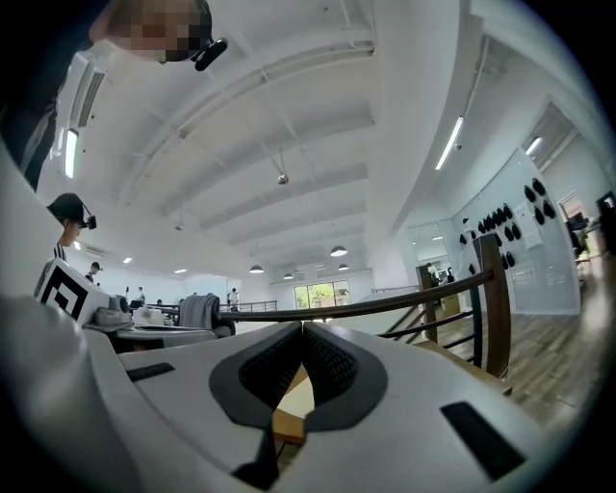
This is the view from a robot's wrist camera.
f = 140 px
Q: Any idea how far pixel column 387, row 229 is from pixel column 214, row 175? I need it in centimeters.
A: around 395.8 cm
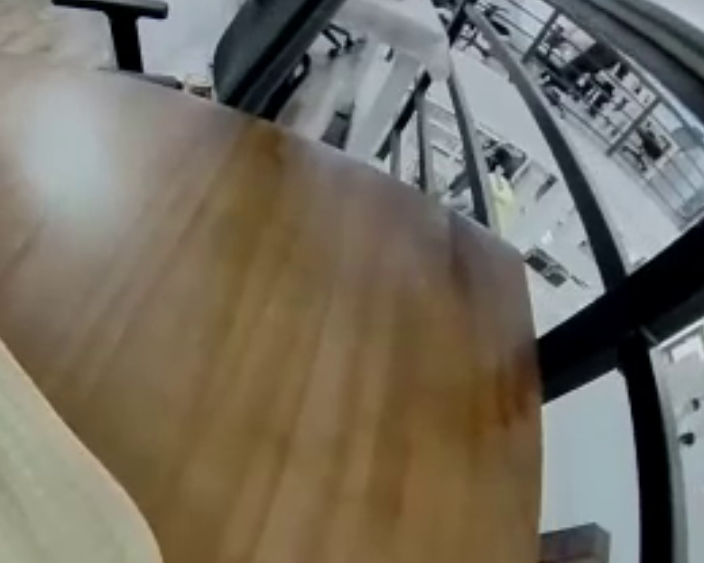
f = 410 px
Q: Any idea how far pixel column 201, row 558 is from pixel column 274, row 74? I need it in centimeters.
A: around 49.7 cm
